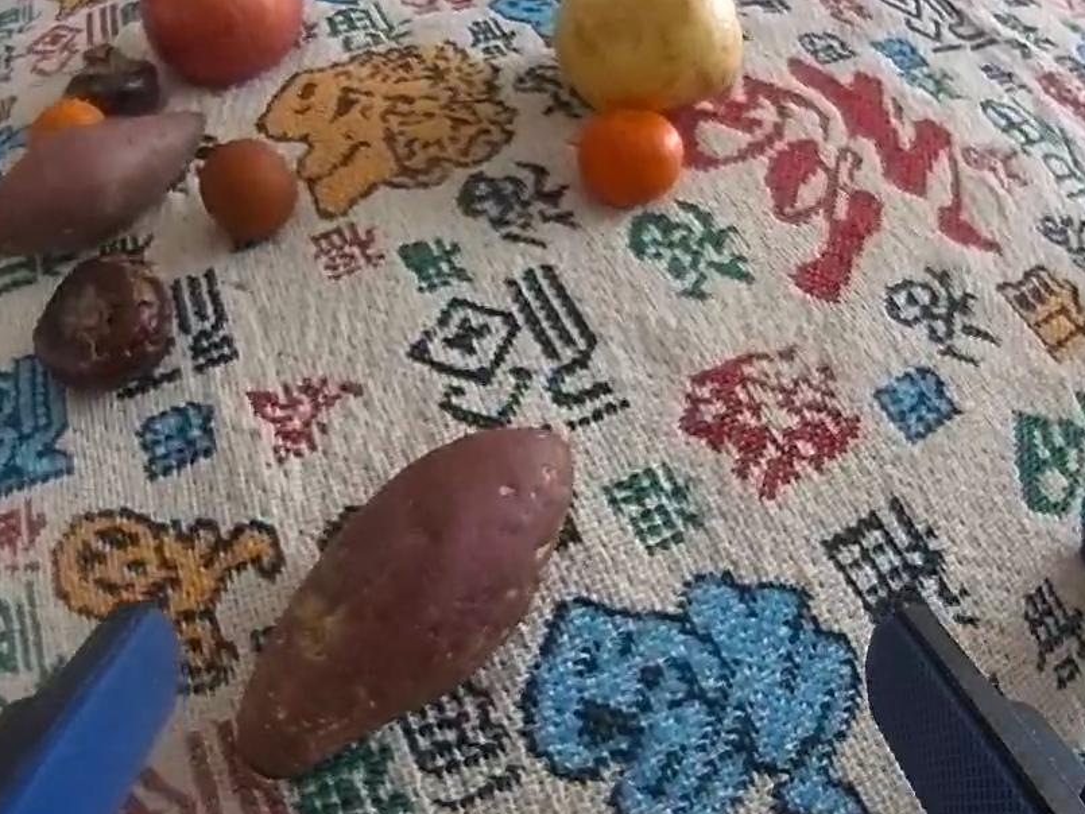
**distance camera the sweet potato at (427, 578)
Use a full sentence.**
The depth of the sweet potato at (427, 578) is 150 mm.

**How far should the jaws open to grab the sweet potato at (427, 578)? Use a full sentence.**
Edge to edge, the sweet potato at (427, 578) spans 38 mm.

